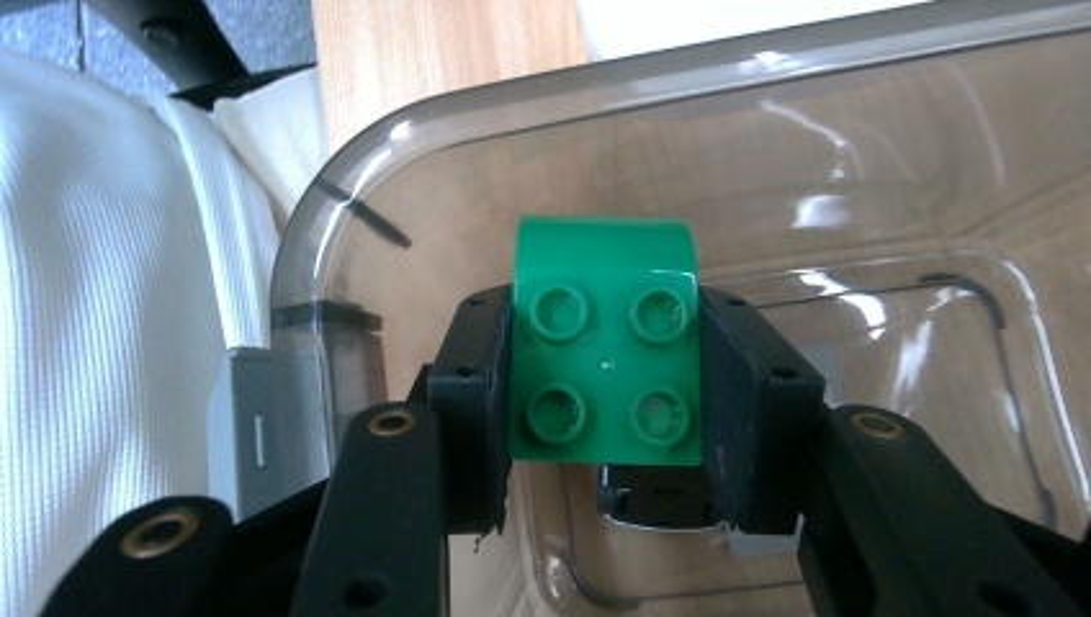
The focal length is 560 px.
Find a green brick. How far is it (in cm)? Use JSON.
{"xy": [603, 327], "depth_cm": 10.2}
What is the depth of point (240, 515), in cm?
10.5
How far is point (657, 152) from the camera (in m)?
0.226
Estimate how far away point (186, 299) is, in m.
0.240
